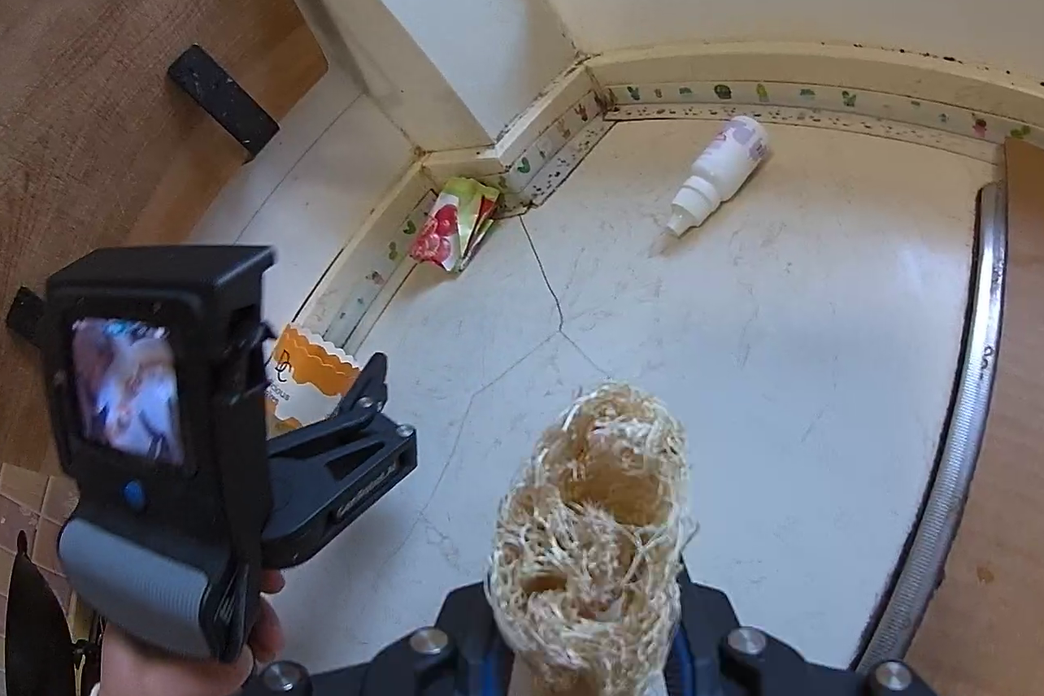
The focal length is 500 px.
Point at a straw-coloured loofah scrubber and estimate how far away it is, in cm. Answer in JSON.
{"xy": [592, 565], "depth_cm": 9.0}
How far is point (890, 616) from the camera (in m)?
0.118
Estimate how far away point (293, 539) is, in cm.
14.4
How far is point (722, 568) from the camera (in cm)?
15.3
